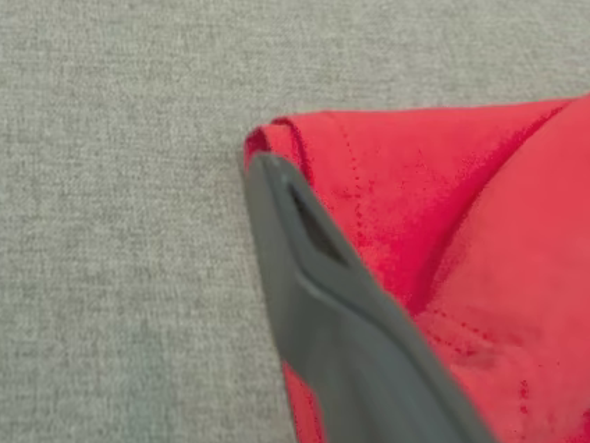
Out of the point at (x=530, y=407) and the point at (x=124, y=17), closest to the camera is the point at (x=530, y=407).
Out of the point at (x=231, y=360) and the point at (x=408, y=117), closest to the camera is the point at (x=231, y=360).
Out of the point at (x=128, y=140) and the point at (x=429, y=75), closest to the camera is the point at (x=128, y=140).
